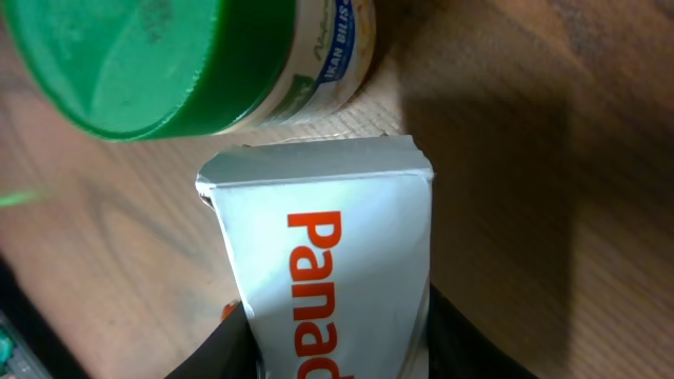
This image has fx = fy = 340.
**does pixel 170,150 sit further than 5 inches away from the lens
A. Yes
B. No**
A

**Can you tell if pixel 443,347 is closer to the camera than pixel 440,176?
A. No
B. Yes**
B

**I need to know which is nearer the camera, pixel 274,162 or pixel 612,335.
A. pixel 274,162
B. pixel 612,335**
A

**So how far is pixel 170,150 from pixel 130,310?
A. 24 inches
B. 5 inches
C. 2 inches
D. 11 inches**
B

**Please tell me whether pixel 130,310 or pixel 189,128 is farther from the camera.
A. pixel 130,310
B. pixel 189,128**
A

